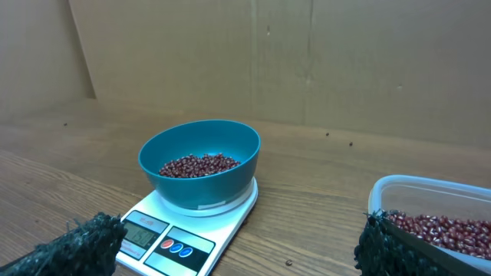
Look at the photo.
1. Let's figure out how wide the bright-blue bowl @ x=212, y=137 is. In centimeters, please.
15.8
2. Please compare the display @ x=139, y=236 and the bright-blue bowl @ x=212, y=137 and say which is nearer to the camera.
display
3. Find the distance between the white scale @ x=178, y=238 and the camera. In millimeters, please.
308
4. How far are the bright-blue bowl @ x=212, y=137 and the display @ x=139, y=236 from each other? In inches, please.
7.4
